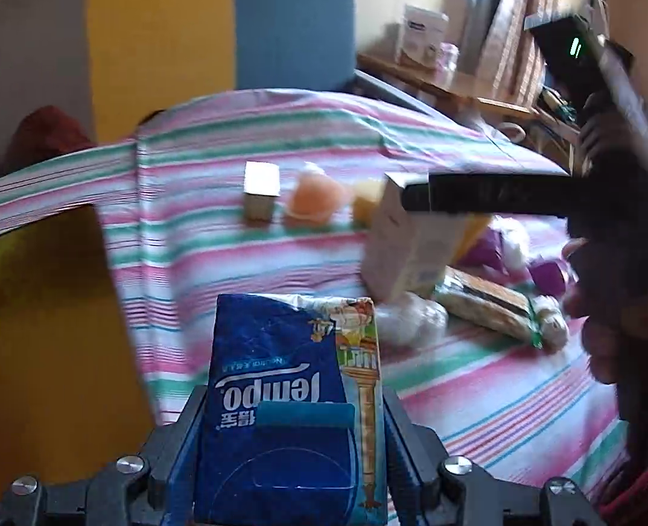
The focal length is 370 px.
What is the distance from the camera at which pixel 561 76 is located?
0.125m

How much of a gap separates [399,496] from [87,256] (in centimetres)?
31.9

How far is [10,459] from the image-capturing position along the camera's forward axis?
0.147 metres

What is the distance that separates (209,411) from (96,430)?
0.506ft

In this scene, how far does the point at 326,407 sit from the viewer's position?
0.095 m

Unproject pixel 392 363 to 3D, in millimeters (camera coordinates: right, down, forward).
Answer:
(51, 72, 261)

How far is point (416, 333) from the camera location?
260mm

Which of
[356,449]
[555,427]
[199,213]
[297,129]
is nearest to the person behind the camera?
[356,449]

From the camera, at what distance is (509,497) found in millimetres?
64

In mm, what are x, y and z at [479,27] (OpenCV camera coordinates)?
(764, -1135, 1401)

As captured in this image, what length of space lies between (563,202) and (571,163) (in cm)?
217.4

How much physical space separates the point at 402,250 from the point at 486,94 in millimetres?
1205

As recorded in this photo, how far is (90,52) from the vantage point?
0.680m

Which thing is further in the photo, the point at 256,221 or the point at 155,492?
the point at 256,221

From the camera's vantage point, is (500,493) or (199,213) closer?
(500,493)

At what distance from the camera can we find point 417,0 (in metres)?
1.269

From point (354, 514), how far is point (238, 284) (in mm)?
236

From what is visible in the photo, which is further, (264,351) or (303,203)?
(303,203)

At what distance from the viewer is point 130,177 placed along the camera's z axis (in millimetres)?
405

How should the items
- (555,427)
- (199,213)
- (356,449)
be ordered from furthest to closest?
1. (199,213)
2. (555,427)
3. (356,449)

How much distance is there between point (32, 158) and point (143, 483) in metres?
0.932

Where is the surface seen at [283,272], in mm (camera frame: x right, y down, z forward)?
(-34, 8, 315)

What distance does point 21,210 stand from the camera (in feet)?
1.102
